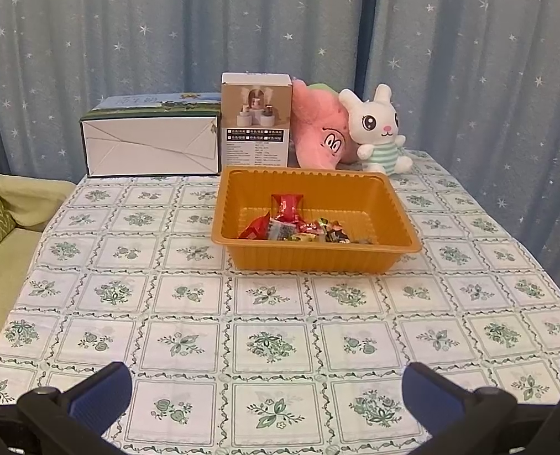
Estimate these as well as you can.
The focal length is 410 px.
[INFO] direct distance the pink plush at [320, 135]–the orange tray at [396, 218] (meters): 0.284
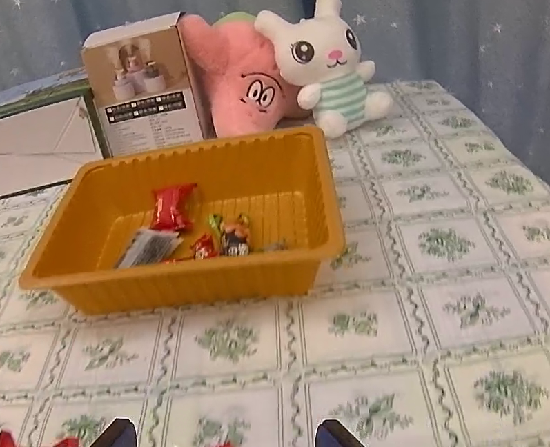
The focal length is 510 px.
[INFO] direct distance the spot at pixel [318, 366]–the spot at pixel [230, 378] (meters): 0.064
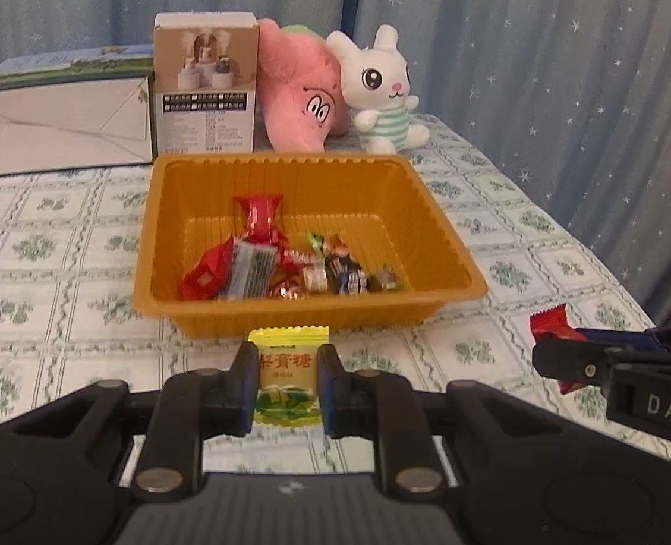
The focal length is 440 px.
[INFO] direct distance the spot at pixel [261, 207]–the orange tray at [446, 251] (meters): 0.179
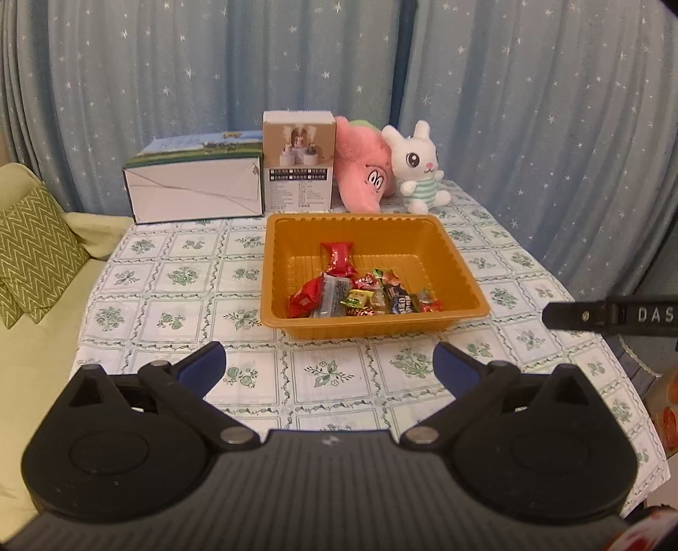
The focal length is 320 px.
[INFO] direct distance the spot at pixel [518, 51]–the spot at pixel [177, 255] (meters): 0.961
